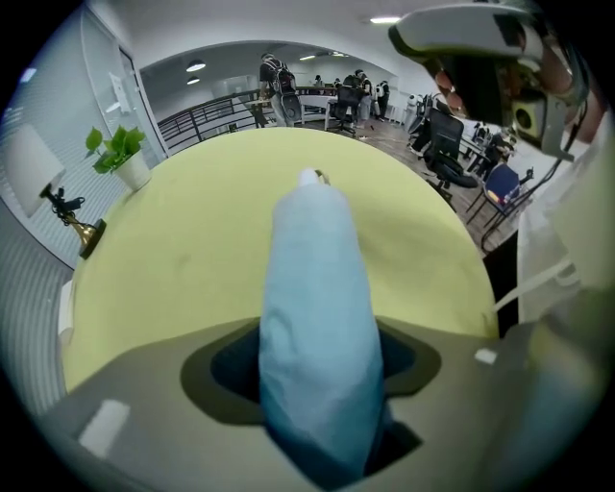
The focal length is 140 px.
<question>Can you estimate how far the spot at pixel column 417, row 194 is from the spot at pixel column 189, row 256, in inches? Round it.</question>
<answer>Roughly 14 inches</answer>
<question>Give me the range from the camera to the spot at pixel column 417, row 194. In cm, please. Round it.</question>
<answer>Roughly 21 centimeters</answer>
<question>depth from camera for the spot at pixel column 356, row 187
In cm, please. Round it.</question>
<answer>Roughly 21 centimeters</answer>
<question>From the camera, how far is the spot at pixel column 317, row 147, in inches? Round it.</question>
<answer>Roughly 12 inches</answer>
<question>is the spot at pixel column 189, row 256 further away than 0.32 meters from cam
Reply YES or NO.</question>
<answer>NO</answer>
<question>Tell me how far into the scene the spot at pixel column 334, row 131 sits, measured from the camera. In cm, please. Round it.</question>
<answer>Roughly 248 centimeters</answer>
